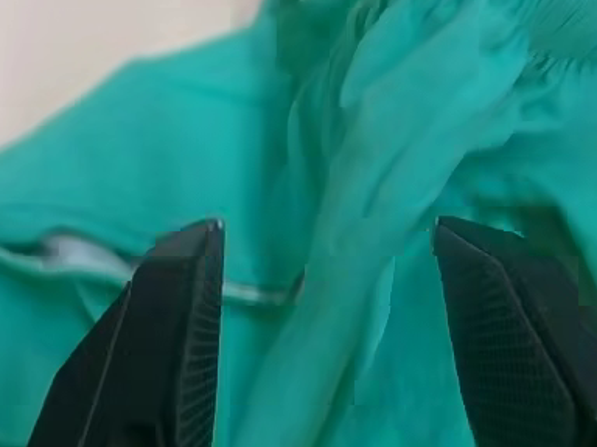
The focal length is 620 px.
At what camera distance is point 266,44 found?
0.233m

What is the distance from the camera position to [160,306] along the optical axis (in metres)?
0.073

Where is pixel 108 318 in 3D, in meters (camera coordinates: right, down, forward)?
(-0.023, 0.011, 0.073)

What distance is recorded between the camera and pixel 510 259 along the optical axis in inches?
3.09

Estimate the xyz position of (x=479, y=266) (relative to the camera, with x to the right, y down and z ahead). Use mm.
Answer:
(24, 6, 83)

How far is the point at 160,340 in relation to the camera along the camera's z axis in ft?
0.227

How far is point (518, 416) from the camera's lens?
0.073 m

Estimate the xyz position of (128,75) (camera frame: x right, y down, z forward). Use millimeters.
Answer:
(-54, -48, 191)

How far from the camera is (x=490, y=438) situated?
0.267ft

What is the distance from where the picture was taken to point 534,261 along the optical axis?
0.078 meters

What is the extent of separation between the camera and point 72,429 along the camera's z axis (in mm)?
62

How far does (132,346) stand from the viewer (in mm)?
69
